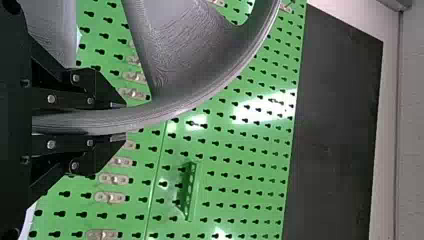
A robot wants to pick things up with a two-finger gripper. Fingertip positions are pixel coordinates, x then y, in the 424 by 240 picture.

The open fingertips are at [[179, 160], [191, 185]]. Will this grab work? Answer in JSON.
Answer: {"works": false, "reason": "finger_hits_object"}

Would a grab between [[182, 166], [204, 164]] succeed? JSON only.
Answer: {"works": false, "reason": "off_balance"}

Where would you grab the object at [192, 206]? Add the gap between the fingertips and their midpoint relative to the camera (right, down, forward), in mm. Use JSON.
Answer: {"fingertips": [[179, 202], [201, 193]], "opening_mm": 69, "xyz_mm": [-66, 224, 637]}

